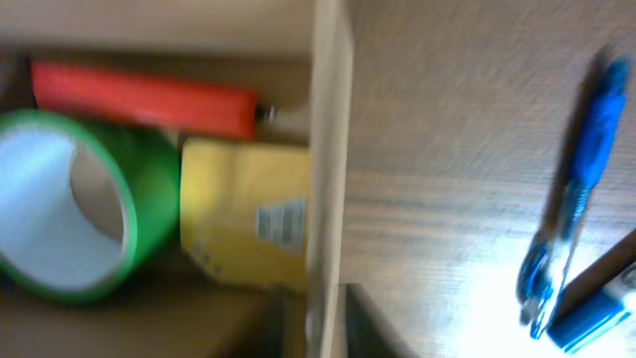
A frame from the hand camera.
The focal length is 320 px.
1. The tape roll near (89, 173) — how far ahead of the fingertips along the approach axis? [centimetres] Just the number.
10.1
2. Is the tape roll near (89, 173) to the gripper's left or to its right?
left
